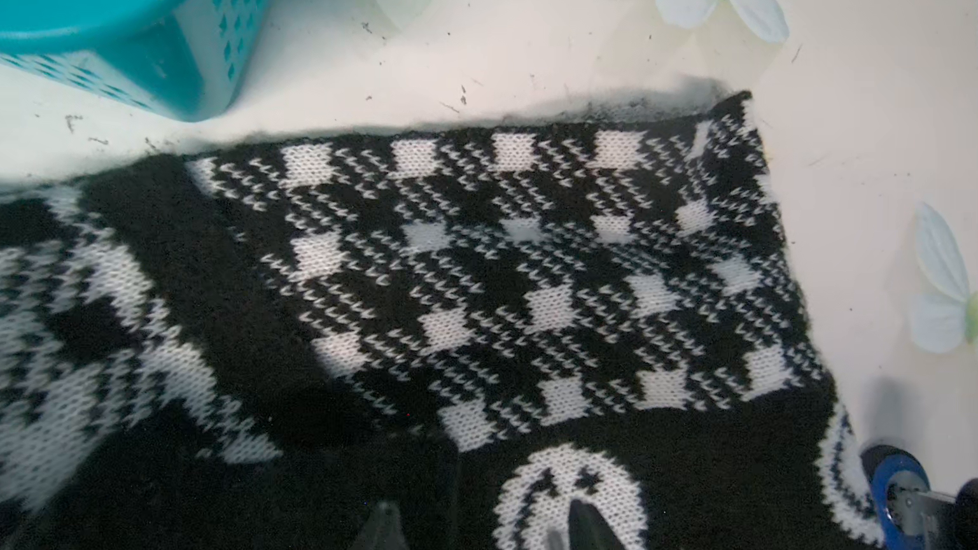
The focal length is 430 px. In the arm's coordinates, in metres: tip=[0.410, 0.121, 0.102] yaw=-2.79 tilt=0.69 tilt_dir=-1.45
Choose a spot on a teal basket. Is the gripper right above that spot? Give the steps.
Teal basket: pixel (55, 15)
Spot straight below the gripper: (431, 450)
Gap right in the picture ≈ -0.085 m
Gap up in the picture ≈ 0.091 m
Picture right, in the arm's axes = (cos(yaw), sin(yaw)) = (cos(-2.79), sin(-2.79)) = (-0.939, -0.344)
Picture up, in the arm's axes = (-sin(yaw), cos(yaw)) = (0.344, -0.939)
Move = gap right × picture right + gap up × picture up = -0.085 × (-0.939, -0.344) + 0.091 × (0.344, -0.939) = (0.111, -0.056) m
New position = tip + move = (0.410, 0.121) + (0.111, -0.056) = (0.521, 0.065) m
Length of the move = √(0.111² + (-0.056)²) = 0.124 m
Lined up (within 0.02 m)? 0.124 ≥ 0.02, so no
